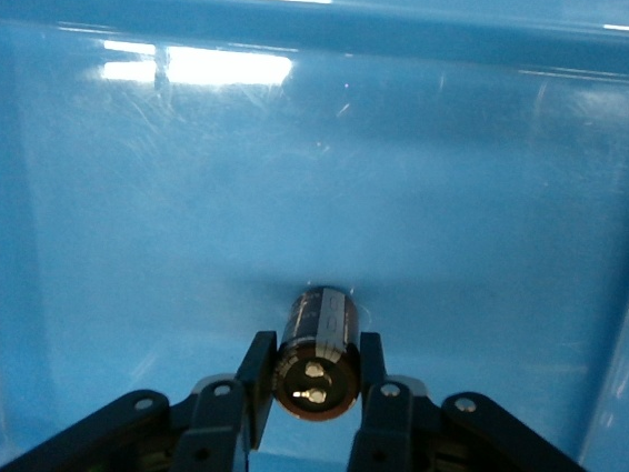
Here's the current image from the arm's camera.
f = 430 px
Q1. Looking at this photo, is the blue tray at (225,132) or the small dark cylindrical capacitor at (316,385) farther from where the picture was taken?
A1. The blue tray, by depth.

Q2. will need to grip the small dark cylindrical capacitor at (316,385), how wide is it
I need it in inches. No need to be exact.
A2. It's about 1 in across.

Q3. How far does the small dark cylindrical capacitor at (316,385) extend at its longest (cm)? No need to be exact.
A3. I'd put the small dark cylindrical capacitor at (316,385) at 5 cm.

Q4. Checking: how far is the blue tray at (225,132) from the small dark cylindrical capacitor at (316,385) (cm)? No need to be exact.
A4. 10 cm

